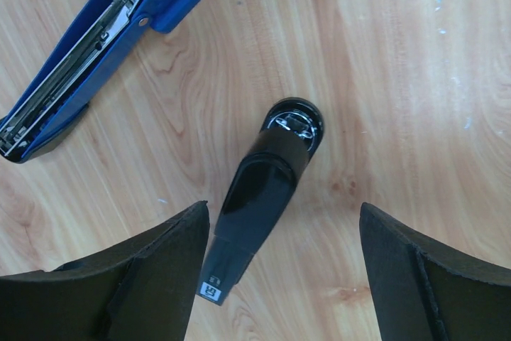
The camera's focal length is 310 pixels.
the blue stapler near (111, 23) sideways distance from gripper - left 9.2 cm
the blue stapler near (111, 23) camera depth - 16.0 cm
